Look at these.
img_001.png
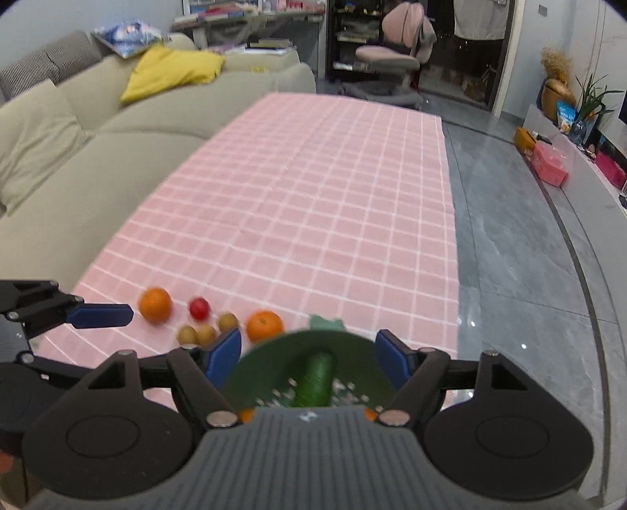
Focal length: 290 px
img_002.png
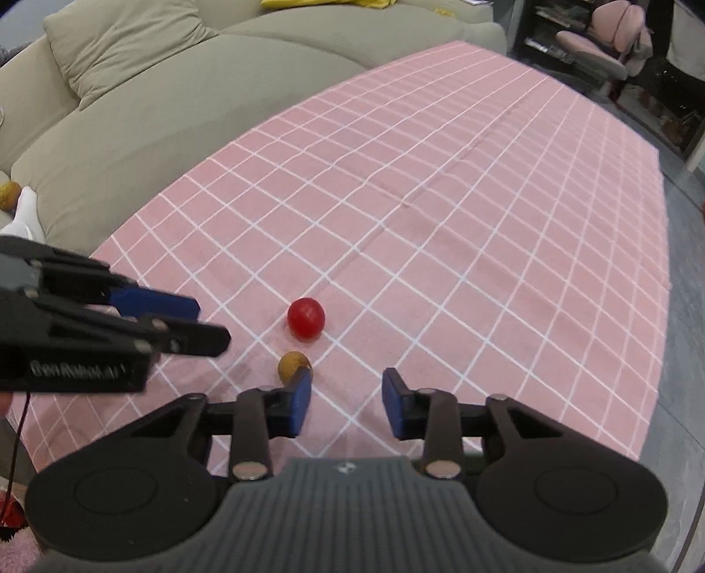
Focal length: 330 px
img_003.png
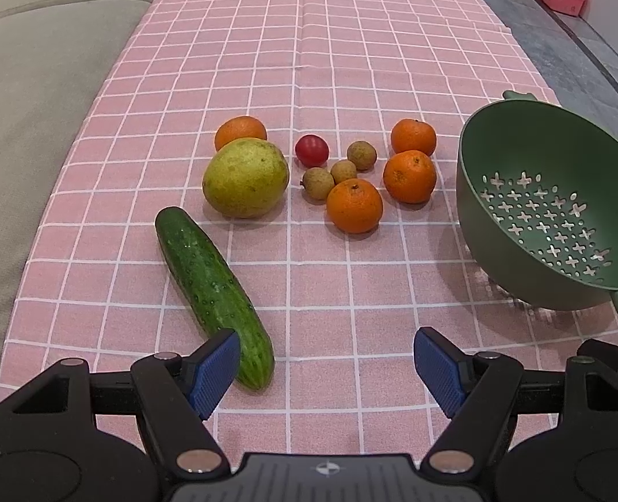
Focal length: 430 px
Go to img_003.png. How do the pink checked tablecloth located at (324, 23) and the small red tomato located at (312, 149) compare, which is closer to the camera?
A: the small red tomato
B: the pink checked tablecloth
A
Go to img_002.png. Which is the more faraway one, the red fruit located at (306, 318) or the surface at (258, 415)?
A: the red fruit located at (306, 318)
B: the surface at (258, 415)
A
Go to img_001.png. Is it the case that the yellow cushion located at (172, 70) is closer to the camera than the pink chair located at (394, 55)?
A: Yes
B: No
A
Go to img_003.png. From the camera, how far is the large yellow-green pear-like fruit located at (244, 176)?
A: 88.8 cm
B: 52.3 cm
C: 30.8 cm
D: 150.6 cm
C
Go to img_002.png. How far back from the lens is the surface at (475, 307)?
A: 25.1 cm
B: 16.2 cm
A
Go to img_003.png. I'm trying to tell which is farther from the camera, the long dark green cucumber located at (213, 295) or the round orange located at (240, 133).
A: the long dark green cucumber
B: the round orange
B
